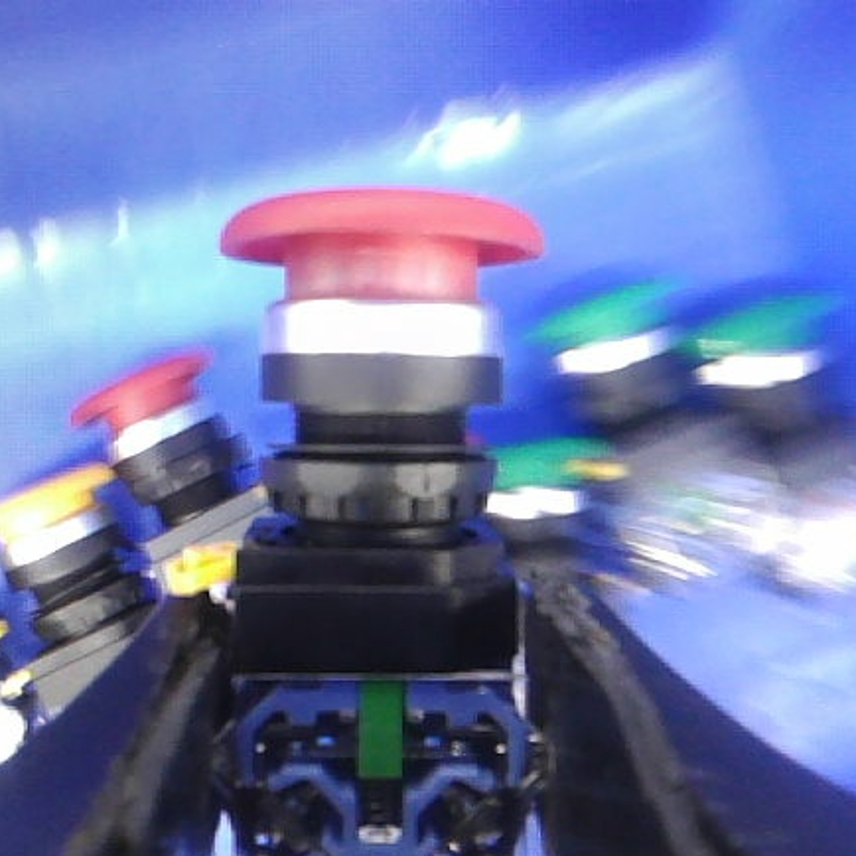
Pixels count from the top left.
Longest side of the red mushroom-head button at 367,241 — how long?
3.7 centimeters
